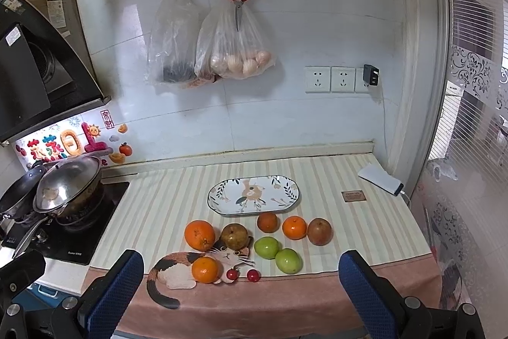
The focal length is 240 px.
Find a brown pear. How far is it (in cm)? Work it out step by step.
Location: (234, 236)
Endpoints: (226, 226), (245, 248)
Span in the image = √((245 − 226)² + (248 − 226)²) = 29 px
True span ≈ 7.2 cm
Depth = focal length × true span ÷ span in the image = 240 × 7.2 ÷ 29 = 59.6 cm
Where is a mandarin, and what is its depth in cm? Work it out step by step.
Location: (295, 227)
Endpoints: (281, 228), (306, 228)
Span in the image = 306 − 281 = 25 px
True span ≈ 6.3 cm
Depth = focal length × true span ÷ span in the image = 240 × 6.3 ÷ 25 = 60.5 cm
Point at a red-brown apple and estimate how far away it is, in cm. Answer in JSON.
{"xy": [320, 231], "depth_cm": 53.4}
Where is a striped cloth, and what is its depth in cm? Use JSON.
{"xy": [174, 200], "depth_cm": 76.5}
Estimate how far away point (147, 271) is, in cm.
55.8
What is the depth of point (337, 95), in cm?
70.8
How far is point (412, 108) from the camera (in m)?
0.569
